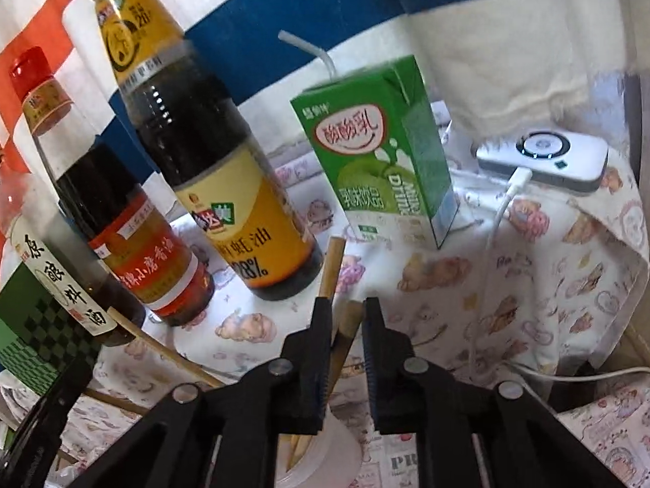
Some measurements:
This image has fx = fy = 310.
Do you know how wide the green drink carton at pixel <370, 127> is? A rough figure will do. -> 7 centimetres, roughly.
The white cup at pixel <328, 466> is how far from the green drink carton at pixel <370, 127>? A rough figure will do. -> Roughly 22 centimetres in a straight line.
